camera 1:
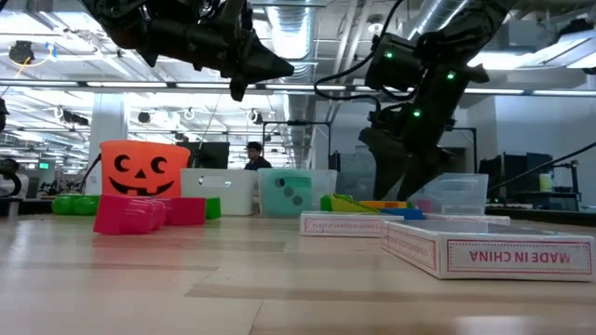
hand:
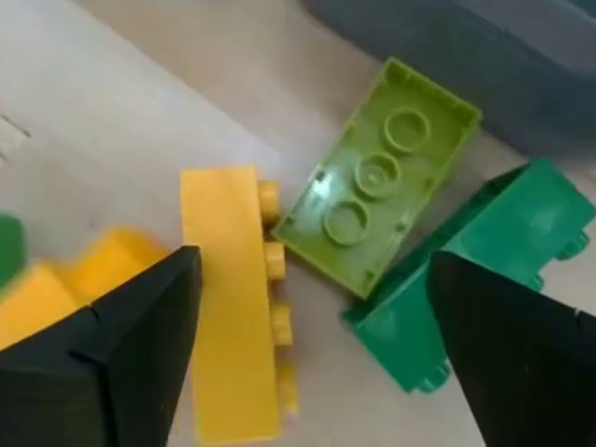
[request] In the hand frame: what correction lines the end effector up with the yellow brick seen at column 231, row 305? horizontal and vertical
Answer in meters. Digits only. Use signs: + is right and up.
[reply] [-0.020, -0.007]
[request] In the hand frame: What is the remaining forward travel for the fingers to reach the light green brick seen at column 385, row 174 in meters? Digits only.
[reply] 0.031
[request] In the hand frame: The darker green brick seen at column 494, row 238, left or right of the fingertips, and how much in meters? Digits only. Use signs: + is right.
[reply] 0.041
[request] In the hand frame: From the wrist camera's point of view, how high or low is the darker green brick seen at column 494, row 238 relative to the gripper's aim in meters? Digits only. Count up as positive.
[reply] 0.005
